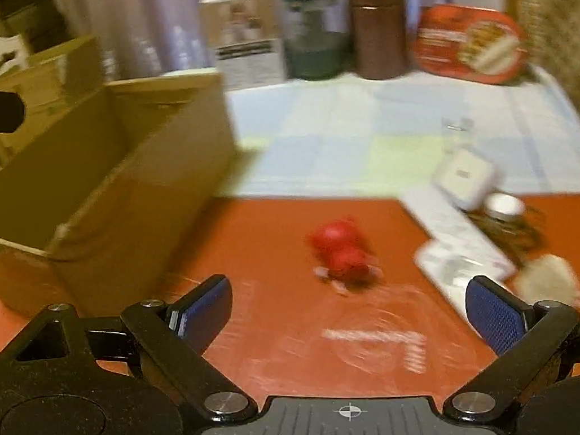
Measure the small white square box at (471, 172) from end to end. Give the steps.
True size ≈ 5.9 cm
Endpoints: (447, 198), (485, 158)
Apparent size = √((485 - 447)² + (198 - 158)²) = 55 px
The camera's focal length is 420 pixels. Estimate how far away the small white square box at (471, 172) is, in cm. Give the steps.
Depth = focal length × true size / apparent size = 420 × 5.9 / 55 = 45.1 cm
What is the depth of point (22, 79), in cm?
104.3
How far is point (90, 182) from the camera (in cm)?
53.1
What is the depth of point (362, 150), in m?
0.563
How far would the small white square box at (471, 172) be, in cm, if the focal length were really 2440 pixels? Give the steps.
Depth = focal length × true size / apparent size = 2440 × 5.9 / 55 = 261.7 cm
